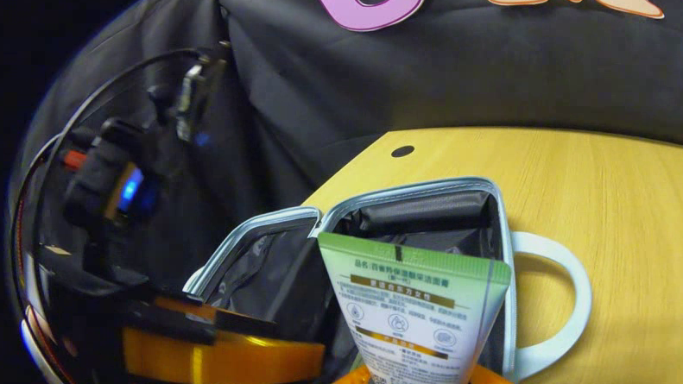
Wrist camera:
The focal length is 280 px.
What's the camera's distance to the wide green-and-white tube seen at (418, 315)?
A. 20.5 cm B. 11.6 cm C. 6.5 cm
C
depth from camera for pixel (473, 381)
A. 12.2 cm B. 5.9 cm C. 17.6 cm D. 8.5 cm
D
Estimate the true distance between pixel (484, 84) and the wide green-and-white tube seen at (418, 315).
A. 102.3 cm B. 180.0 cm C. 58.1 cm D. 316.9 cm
C
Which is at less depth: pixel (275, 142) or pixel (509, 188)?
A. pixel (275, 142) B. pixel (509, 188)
B
